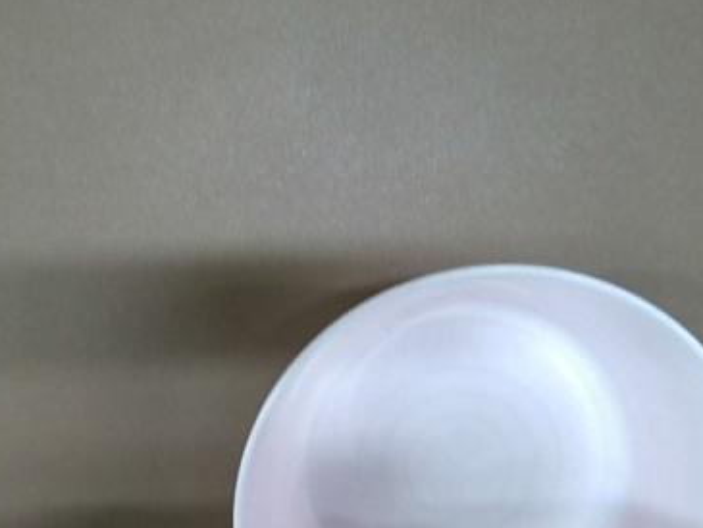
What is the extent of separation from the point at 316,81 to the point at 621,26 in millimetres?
80

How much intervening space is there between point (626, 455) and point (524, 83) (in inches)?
4.12

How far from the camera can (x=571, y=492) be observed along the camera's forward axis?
0.217 metres

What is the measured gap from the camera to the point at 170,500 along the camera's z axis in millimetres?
209

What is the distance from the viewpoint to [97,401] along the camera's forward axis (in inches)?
8.08

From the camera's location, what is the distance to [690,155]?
214mm

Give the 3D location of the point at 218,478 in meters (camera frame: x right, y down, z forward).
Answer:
(-0.039, 0.063, 0.211)

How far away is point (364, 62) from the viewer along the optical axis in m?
0.206

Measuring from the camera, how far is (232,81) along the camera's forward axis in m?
0.203

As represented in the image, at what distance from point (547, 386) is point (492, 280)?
41 millimetres

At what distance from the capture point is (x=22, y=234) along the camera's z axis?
201 millimetres

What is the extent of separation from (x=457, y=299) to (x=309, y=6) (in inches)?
3.44

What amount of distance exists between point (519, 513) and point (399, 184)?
0.100 m

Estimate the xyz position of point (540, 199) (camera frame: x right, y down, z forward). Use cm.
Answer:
(5.0, -1.7, 21.1)

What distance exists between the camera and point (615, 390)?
0.210 meters

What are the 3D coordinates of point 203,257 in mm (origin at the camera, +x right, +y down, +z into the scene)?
(-41, -2, 205)

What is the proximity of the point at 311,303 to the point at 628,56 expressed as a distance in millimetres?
106

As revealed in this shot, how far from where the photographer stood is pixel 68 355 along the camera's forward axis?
0.204m
